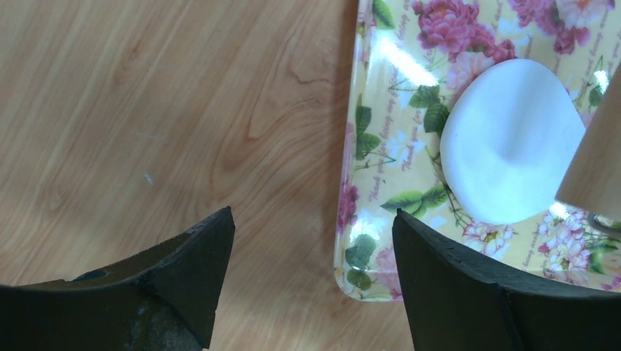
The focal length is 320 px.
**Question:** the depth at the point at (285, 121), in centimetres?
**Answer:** 17.0 centimetres

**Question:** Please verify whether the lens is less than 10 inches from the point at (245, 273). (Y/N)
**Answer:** Y

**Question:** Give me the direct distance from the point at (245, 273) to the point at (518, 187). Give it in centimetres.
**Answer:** 17.3 centimetres

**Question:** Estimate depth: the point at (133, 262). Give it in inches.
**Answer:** 3.3 inches

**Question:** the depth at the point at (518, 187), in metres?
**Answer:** 0.190 metres

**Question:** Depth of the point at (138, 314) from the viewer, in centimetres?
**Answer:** 6.8 centimetres

